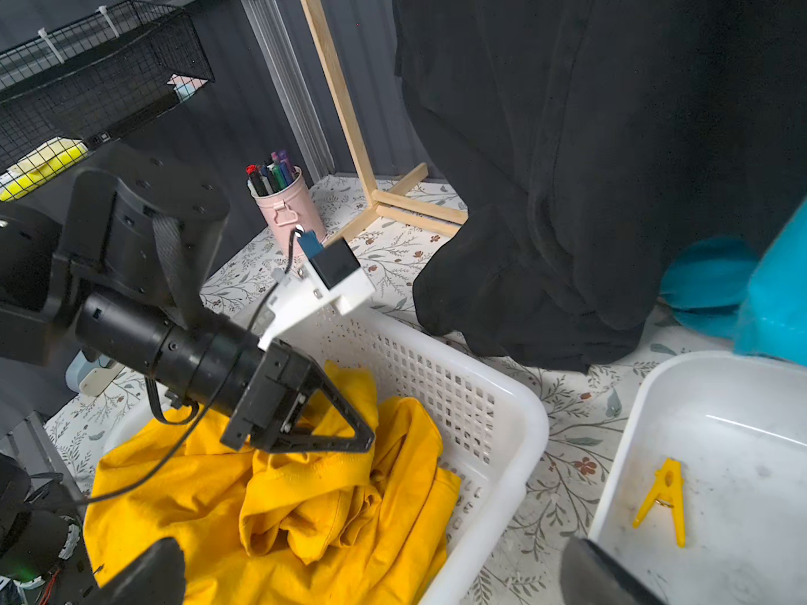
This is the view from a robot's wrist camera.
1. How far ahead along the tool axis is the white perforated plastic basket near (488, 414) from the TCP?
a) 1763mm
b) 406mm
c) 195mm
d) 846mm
c)
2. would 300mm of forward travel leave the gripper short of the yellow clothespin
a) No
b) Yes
a)
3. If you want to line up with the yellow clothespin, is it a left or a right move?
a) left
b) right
b)
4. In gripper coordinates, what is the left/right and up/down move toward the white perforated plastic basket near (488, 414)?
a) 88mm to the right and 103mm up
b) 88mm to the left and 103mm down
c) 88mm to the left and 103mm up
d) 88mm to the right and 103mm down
d)
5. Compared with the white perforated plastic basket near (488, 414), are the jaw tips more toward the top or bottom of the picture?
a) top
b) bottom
b)
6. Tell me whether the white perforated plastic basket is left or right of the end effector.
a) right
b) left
a)
